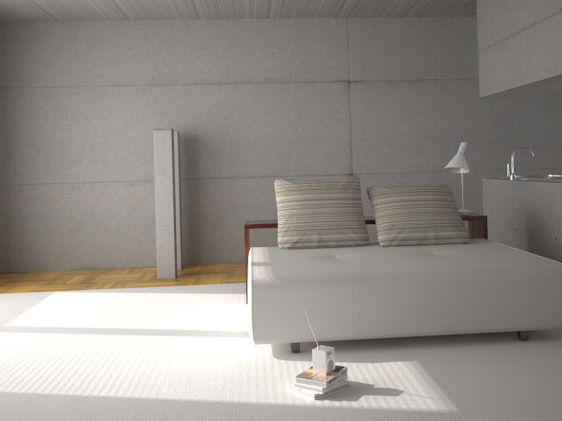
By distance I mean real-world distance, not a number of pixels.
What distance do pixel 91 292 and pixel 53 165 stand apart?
217 centimetres

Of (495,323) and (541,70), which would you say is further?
(541,70)

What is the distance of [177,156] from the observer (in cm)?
756

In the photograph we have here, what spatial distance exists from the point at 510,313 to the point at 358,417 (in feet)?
5.17

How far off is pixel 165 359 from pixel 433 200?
2.69m

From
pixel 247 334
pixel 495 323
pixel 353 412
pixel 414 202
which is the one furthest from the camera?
pixel 414 202

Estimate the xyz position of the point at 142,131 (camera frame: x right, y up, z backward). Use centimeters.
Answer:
(-176, 101, -786)

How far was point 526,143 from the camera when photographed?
8.12 m

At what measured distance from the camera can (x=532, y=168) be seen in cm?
815

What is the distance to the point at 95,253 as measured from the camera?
313 inches

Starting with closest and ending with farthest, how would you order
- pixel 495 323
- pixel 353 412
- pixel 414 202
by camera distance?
1. pixel 353 412
2. pixel 495 323
3. pixel 414 202

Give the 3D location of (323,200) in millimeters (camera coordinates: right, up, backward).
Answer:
(373, 88, -5444)

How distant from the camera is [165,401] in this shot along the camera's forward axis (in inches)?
135

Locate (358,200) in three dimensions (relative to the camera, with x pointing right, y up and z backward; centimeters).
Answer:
(69, 9, -553)

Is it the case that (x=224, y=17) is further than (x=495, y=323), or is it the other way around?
(x=224, y=17)

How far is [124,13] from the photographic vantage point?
24.3ft

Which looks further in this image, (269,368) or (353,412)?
(269,368)

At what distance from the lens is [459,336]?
14.5 feet

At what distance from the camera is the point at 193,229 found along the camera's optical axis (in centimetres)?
799

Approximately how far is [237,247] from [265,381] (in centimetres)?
442

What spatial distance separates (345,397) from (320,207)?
2271 millimetres

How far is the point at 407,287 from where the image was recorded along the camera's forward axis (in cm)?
409

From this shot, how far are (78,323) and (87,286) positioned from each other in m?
1.66
